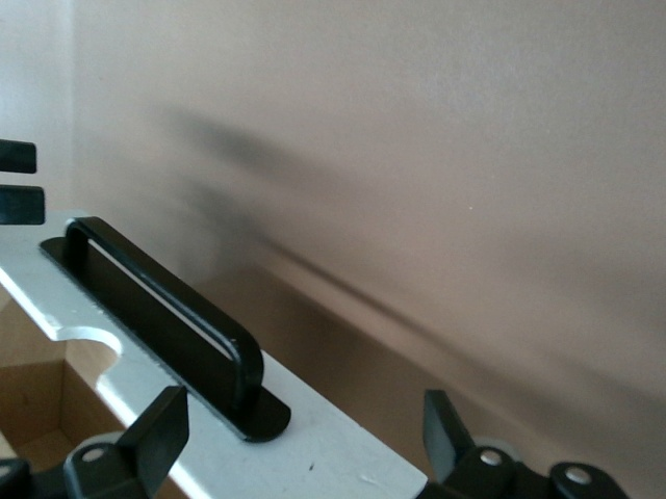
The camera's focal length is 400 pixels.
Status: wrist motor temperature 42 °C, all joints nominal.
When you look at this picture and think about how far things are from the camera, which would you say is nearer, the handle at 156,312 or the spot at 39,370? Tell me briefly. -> The handle at 156,312 is in front.
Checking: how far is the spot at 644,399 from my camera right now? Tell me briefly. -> Its depth is about 0.223 m.
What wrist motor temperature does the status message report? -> 42 °C
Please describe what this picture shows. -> The picture shows a black handle fixed to a white panel, with brown compartments at the lower left, a plain greyish-beige surface behind, and black gripper parts at the bottom edge.
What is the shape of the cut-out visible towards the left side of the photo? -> A rounded, roughly semicircular notch
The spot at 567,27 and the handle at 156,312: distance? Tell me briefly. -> It's about 0.270 m.
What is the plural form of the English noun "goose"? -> The plural form of "goose" is "geese".
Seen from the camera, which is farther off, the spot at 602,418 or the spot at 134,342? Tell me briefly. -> That's the spot at 602,418.
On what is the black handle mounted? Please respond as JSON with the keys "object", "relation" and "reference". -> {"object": "black handle", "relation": "on", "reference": "white panel"}
